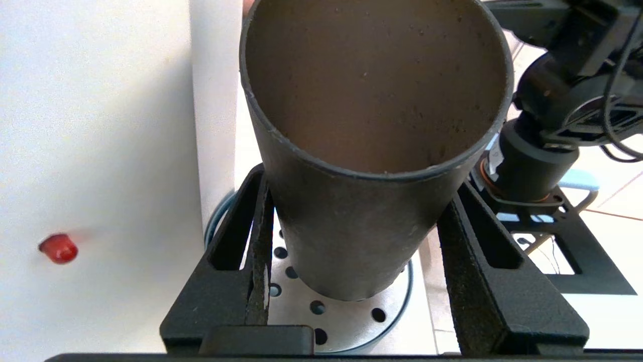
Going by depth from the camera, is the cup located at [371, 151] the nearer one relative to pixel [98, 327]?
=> nope
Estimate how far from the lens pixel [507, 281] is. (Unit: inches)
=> about 3.0 in
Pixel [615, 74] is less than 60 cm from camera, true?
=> yep
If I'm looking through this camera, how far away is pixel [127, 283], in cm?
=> about 10.4 cm
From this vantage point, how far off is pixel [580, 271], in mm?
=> about 342 mm
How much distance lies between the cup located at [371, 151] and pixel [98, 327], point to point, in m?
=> about 0.120 m
